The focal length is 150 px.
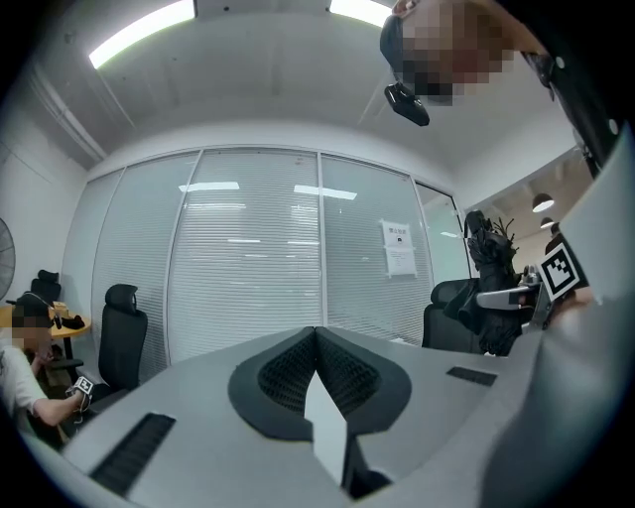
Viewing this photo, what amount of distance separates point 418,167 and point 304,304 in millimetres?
1969

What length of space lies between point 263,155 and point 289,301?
115.7 centimetres

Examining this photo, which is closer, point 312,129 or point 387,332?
point 387,332

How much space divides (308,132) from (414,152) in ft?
4.52

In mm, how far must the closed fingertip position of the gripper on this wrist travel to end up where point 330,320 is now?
872

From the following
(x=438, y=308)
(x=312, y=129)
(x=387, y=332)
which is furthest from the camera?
(x=312, y=129)

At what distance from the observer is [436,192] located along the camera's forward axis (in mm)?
1455

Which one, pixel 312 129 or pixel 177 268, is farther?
pixel 312 129

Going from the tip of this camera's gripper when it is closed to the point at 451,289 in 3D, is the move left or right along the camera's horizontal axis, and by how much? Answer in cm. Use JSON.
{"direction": "right", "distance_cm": 78.3}

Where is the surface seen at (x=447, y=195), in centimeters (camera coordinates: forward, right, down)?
(151.8, 178.3, -80.3)

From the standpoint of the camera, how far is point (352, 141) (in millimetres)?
1279

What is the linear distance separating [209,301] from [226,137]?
4.574 ft

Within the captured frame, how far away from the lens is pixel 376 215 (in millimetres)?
1129

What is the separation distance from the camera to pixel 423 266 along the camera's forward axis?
113.5cm

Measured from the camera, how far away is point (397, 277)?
41.53 inches

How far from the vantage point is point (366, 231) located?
1.08 meters

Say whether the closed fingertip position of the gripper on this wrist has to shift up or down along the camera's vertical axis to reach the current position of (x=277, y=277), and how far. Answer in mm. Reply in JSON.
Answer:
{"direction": "down", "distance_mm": 78}

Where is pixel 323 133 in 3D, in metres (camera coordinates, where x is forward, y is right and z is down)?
(1.229, 0.096, -1.212)

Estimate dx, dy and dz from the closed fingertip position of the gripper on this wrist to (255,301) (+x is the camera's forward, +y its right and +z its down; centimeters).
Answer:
(73.7, -36.2, 22.0)

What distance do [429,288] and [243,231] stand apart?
1.54 metres

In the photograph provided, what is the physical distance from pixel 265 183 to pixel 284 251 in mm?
546

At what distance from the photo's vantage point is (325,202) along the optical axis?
1.06 m

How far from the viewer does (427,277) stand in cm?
112.2

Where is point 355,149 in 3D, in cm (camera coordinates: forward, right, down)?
(126.0, 40.9, -105.4)

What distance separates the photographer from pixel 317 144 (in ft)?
3.87

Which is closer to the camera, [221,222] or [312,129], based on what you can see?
[221,222]

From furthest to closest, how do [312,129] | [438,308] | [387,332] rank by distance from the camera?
[312,129] > [387,332] > [438,308]
